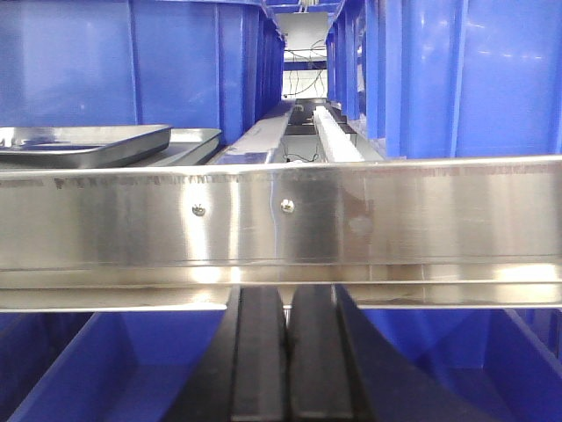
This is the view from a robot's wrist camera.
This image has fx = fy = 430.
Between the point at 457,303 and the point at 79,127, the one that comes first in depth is the point at 457,303.
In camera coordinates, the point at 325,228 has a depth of 267 mm.
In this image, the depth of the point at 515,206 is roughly 258 mm.
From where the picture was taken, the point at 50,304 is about 293 mm away.
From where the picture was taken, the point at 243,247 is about 274 mm away.
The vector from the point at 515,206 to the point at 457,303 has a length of 72 mm.
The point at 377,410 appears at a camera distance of 64 mm.
